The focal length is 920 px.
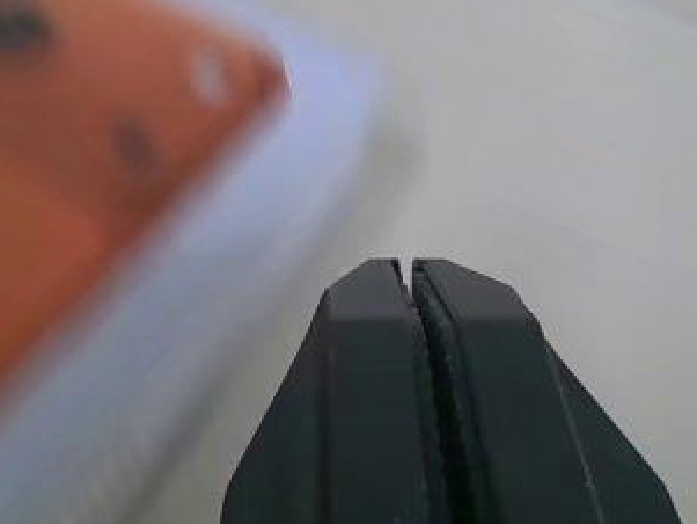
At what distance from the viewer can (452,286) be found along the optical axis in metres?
0.084

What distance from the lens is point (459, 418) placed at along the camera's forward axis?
0.222 feet

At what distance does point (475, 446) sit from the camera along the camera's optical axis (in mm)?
66

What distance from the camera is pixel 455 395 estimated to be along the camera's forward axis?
69 millimetres

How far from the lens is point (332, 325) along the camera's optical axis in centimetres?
7.7

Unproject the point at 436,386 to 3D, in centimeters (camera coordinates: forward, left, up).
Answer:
(7.4, -0.7, -1.0)

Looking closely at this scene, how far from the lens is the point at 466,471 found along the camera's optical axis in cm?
6.5

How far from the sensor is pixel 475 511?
0.203 ft

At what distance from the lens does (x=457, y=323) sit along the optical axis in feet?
0.250

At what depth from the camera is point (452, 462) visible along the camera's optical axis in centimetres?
6.8
